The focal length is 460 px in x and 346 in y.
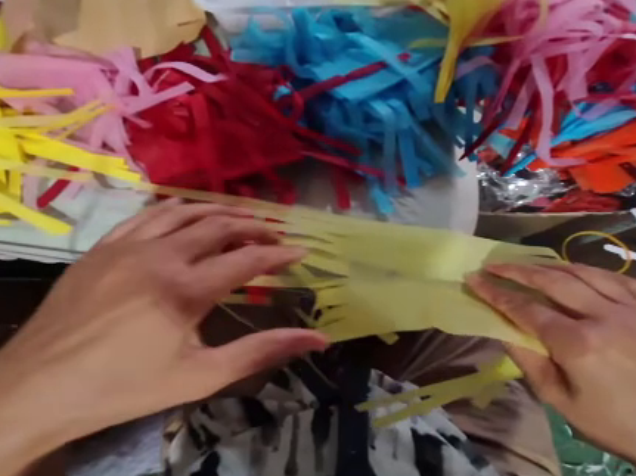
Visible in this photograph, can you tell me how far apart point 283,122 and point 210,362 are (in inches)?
8.65

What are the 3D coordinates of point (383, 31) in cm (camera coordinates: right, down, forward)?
(5.2, -21.7, 35.2)

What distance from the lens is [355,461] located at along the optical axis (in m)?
0.429

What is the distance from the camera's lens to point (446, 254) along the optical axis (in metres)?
0.349

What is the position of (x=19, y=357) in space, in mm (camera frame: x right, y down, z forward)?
(-123, 64, 192)

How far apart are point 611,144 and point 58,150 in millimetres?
434

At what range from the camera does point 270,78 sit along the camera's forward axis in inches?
13.37

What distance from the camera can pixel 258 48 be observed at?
34.5 cm

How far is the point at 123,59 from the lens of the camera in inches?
14.62

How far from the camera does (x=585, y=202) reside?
984 mm

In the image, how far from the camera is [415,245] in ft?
1.150

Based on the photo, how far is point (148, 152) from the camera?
0.356 meters

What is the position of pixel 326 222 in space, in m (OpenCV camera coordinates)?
(0.006, -0.017, 0.352)

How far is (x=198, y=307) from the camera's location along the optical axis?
0.678ft
